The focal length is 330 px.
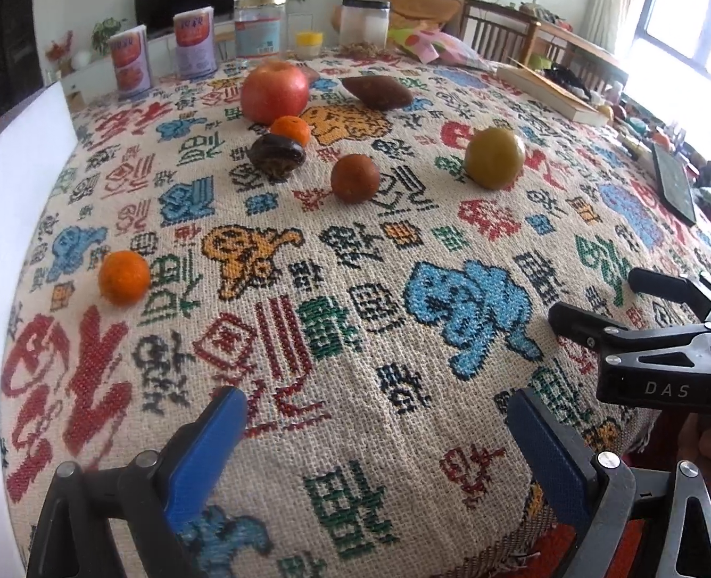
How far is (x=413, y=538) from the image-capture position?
0.10 m

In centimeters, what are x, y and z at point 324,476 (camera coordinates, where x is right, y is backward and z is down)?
(-1.3, -11.2, 7.2)

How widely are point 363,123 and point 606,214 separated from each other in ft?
0.82

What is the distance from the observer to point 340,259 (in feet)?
0.58

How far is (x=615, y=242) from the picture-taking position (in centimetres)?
21.4

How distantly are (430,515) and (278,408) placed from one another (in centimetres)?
7.5

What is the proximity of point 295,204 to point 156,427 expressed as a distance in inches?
5.96

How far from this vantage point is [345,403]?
130mm

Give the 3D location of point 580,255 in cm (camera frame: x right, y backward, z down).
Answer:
(16.5, -20.1, -2.6)

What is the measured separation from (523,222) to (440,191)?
2.58 inches

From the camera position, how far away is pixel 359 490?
0.11 meters

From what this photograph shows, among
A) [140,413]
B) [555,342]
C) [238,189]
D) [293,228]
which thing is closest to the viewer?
[140,413]

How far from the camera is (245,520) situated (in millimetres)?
97

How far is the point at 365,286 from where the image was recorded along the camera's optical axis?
6.66 inches

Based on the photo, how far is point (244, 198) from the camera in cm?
20.8

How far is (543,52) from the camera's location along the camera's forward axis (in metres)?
1.91

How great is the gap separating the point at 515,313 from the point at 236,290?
148 mm

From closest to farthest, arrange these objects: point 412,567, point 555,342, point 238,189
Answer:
1. point 412,567
2. point 555,342
3. point 238,189

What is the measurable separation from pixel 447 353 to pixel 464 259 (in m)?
0.06

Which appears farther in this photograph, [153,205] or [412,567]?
[153,205]

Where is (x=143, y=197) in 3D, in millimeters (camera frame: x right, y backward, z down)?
(-164, -208, -71)

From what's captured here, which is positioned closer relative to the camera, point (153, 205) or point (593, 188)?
point (153, 205)
